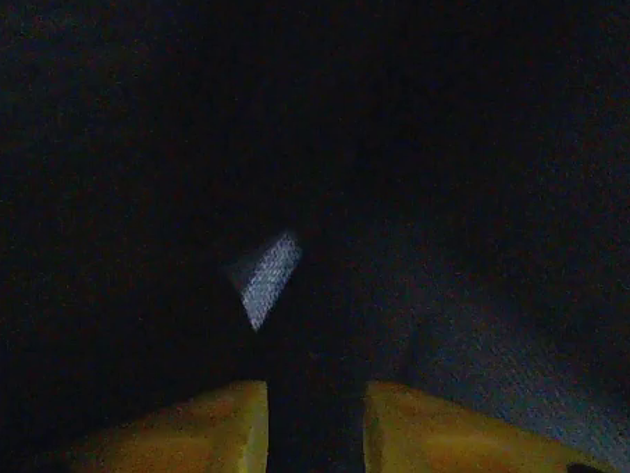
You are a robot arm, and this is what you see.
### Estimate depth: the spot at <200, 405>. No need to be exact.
8 cm

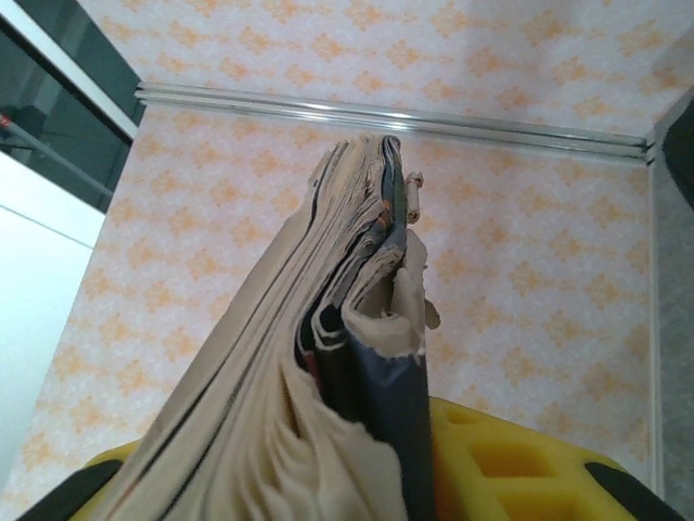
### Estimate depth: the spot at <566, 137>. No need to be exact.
74 cm

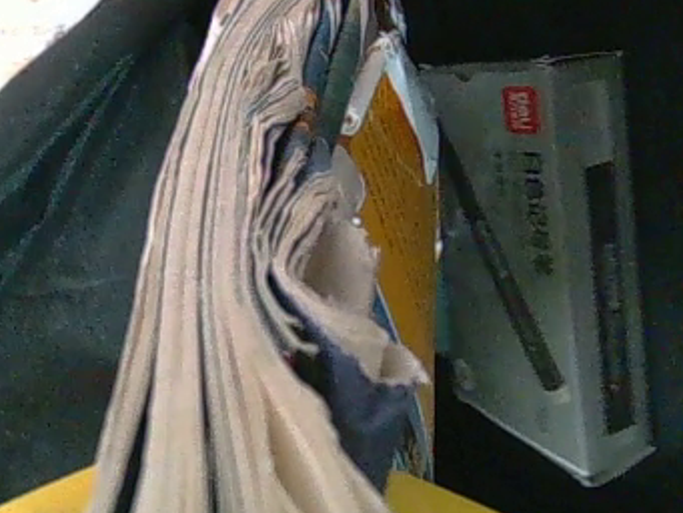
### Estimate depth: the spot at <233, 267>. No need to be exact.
8 cm

